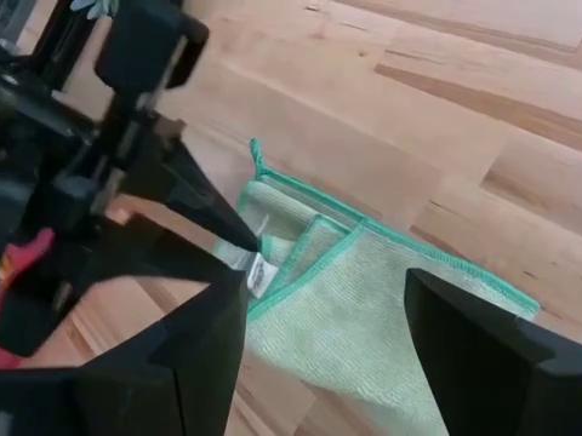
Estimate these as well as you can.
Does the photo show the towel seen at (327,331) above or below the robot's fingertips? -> below
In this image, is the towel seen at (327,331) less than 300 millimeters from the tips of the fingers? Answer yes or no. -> yes
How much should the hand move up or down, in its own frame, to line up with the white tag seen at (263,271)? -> down: 92 millimeters
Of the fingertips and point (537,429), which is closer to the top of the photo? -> the fingertips
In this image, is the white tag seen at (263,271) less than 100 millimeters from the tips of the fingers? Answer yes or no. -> no
